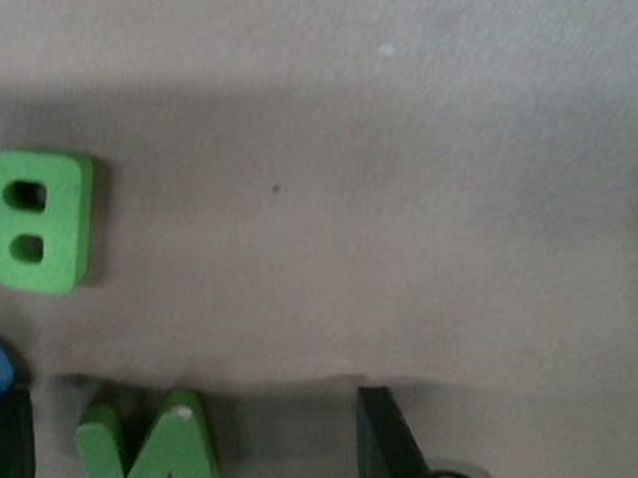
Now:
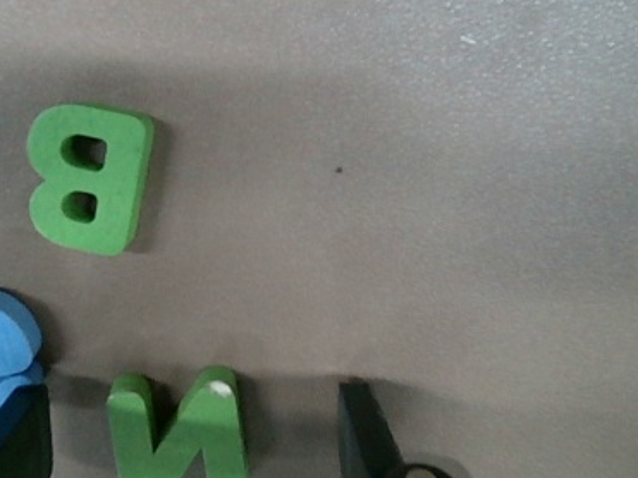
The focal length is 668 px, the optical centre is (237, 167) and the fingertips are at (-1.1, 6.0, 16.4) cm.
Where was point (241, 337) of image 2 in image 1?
[201, 360]
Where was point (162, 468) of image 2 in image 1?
out of view
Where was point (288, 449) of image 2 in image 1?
[258, 464]
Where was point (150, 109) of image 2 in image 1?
[87, 147]
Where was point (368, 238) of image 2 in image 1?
[312, 251]
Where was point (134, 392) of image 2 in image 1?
[101, 423]
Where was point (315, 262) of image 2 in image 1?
[264, 280]
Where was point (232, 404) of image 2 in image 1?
[196, 426]
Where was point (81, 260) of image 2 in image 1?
[36, 299]
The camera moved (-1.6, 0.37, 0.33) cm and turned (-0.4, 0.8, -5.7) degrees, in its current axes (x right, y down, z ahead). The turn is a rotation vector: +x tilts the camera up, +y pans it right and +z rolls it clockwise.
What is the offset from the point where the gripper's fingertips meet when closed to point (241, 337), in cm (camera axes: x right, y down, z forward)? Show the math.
Same point in image 1: (201, 360)
Lens distortion: small
Without the rotation = (201, 360) rotated by (0.4, -0.8, 5.7) degrees = (173, 350)
Shift in x = 173 - 241 = -68 px
Pixels from centre = 173 - 237 = -64 px
Depth = (focal length * move right - pixels from centre * move ahead) / shift = (668 * (-1.6) - (-64) * 0.33) / (-68) = (-1068.8 - (-21.12)) / (-68) = -1047.68 / (-68) = 15.4 cm
Right of the camera = (x - centre x) * depth / focal length = (241 - 237) * 15.4 / 668 = 0.1 cm
Down from the camera = (y - centre y) * depth / focal length = (337 - 167) * 15.4 / 668 = 3.9 cm
From the fingertips = (right, down, depth) - fingertips = (0.1, 3.9, 15.4) - (-1.1, 6.0, 16.4) = (1.2, -2.1, -1.0) cm
Between the fingers? no
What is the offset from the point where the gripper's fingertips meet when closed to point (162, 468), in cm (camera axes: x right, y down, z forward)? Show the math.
Same point in image 1: out of view, so can't triangulate
Depth by eye ≈ 14.9 cm
Right of the camera = (x - centre x) * depth / focal length = (162 - 237) * 14.9 / 668 = -1.7 cm
Down from the camera = (y - centre y) * depth / focal length = (468 - 167) * 14.9 / 668 = 6.7 cm
From the fingertips = (right, down, depth) - fingertips = (-1.7, 6.7, 14.9) - (-1.1, 6.0, 16.4) = (-0.6, 0.7, -1.5) cm
Between the fingers? yes
